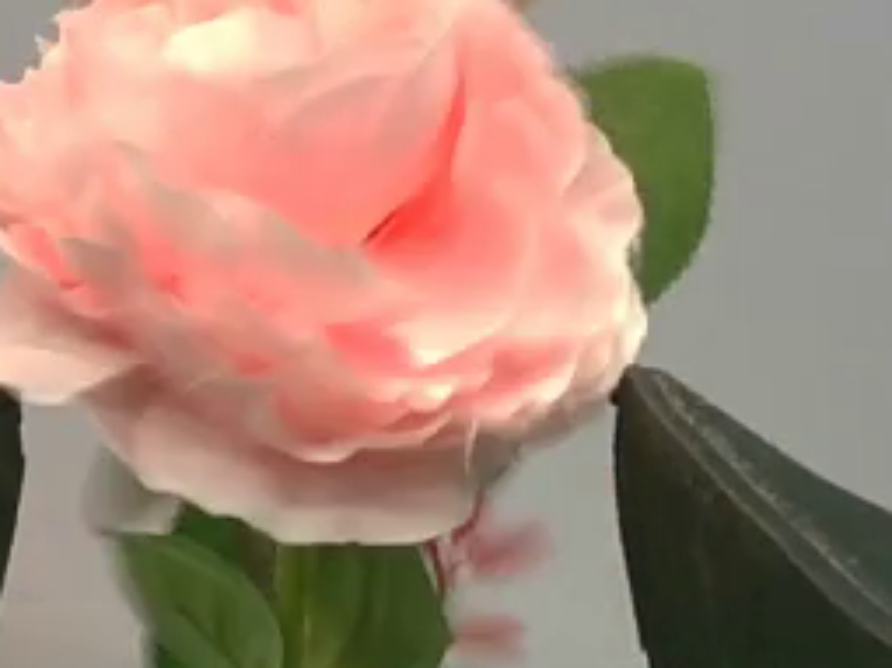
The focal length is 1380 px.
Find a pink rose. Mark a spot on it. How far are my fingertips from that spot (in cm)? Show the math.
Where the fingertips would meet: pixel (313, 403), depth ≈ 14.9 cm
Pink rose: pixel (313, 218), depth ≈ 13.4 cm
Ahead = object depth - fingertip depth = 13.4 - 14.9 = -1.5 cm
Right of the fingertips ≈ 0.0 cm
Down from the fingertips ≈ -2.0 cm
Straight-line distance = √(ahead² + right² + down²) = √((-1.5)² + 0.0² + (-2.0)²) = 2.5 cm
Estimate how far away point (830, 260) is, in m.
0.50
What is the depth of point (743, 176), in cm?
49.3
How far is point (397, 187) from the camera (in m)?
0.14
